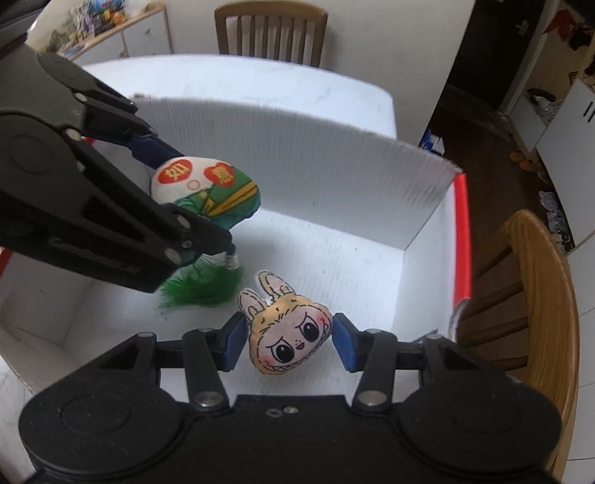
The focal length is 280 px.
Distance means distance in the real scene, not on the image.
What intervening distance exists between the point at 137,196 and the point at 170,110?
0.441 ft

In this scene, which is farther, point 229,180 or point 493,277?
point 493,277

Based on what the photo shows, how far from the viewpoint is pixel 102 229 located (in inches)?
2.66

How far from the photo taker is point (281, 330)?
0.13 meters

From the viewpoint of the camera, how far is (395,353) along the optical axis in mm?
83

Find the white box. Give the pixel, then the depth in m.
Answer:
(334, 178), 0.203 m

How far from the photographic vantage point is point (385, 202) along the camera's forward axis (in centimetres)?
20.6

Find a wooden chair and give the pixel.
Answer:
[539,298]

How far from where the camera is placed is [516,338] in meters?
0.91

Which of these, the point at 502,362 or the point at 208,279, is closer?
the point at 208,279

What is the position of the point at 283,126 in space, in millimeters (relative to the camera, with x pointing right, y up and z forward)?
(-6, 88, 177)

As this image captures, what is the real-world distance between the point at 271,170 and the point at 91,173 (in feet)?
0.50

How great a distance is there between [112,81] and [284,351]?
0.64m

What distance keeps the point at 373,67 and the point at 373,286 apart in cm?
111.0

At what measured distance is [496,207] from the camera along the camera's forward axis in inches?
52.29

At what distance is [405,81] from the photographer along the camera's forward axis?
0.94 metres

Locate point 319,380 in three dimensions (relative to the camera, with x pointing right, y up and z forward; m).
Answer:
(0.020, -0.094, 0.190)

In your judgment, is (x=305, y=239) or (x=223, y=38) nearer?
(x=305, y=239)

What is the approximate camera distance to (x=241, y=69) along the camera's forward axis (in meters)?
0.41
